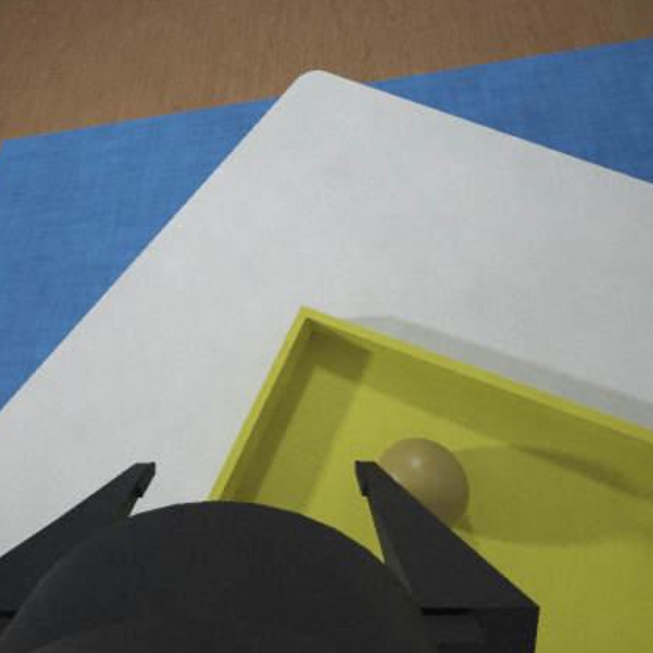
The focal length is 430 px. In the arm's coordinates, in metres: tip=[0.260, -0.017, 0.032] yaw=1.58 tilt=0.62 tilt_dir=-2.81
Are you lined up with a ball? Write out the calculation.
Ball: pixel (429, 476)
Spot straight below the gripper: (291, 475)
Error right in the picture ≈ 0.064 m
Error up in the picture ≈ -0.003 m
Picture right, in the arm's axes = (cos(yaw), sin(yaw)) = (cos(1.58), sin(1.58)) = (-0.009, 1.000)
Picture up, in the arm's axes = (-sin(yaw), cos(yaw)) = (-1.000, -0.009)
Move = error right · picture right + error up · picture up = 0.064 · (-0.009, 1.000) + (-0.003) · (-1.000, -0.009) = (0.002, 0.064) m
New position = tip + move = (0.260, -0.017) + (0.002, 0.064) = (0.262, 0.047) m
Length of the move = √(0.002² + 0.064²) = 0.064 m
Lined up (within 0.02 m)? 0.064 ≥ 0.02, so no
